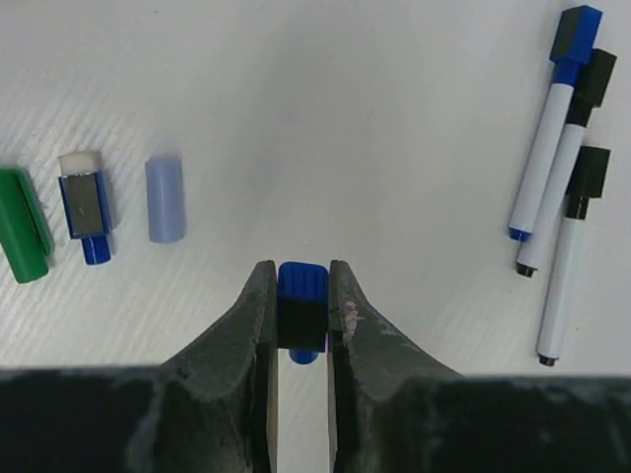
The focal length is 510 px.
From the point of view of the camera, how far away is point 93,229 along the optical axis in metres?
0.177

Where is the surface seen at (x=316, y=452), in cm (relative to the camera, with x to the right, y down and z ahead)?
(0.1, 9.3, 22.6)

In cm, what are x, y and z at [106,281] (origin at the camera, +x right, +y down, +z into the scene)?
(-7.8, 1.7, 19.1)

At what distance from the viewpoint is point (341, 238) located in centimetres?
21.1

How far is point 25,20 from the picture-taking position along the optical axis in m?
0.168

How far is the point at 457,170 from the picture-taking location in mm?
219

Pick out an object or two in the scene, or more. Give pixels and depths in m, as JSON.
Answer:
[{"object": "small blue pen cap", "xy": [302, 284], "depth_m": 0.129}]

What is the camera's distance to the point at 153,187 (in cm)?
18.4

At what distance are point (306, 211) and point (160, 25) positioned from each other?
0.290 ft

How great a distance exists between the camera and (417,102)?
209mm

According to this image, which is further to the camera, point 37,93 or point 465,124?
point 465,124

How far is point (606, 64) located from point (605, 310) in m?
0.118

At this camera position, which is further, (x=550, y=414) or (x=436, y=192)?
(x=436, y=192)

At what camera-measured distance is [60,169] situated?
0.175 metres

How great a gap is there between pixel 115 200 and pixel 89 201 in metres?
0.013

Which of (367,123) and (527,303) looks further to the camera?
(527,303)

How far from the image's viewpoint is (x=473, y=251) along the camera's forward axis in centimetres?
22.8

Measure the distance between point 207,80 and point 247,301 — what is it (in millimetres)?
107
